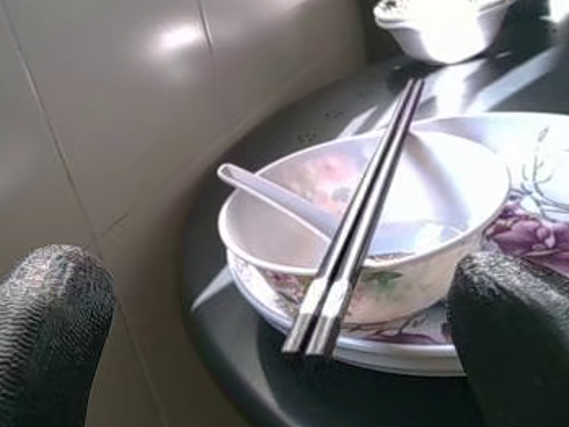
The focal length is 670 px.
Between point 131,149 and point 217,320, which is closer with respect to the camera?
point 217,320

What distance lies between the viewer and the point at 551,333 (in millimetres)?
77

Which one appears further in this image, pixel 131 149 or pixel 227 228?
pixel 131 149

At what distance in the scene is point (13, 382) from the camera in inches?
2.56

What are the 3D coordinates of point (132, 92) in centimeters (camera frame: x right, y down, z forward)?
(-11.0, -8.8, 47.4)

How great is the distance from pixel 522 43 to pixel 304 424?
53.8cm

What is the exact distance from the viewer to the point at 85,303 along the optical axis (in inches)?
3.48

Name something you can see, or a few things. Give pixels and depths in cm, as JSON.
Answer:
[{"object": "bowl", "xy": [429, 206], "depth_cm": 35.7}]

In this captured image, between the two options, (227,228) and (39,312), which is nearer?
(39,312)

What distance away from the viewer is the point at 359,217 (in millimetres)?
290

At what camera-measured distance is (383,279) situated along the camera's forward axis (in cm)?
27.1

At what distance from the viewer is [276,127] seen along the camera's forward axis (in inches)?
24.17

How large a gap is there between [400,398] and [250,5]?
0.445 meters

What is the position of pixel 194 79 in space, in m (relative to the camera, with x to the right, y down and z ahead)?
(-0.074, -0.111, 0.543)

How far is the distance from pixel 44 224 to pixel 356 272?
0.761 feet

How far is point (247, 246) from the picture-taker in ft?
1.055

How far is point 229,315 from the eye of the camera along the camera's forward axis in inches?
14.16

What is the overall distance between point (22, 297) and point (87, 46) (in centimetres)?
38.9
